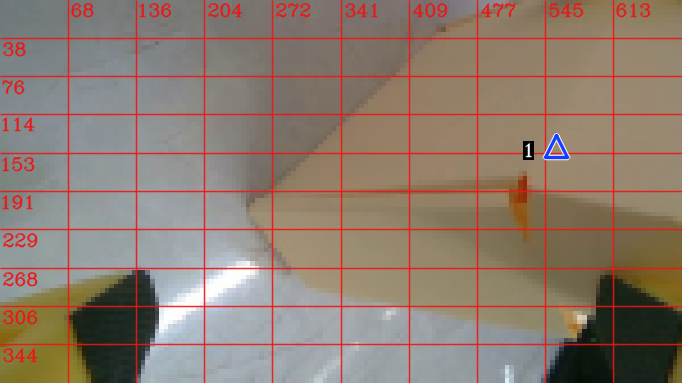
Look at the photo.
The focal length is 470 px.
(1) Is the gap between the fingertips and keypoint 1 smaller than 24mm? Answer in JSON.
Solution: {"result": false}
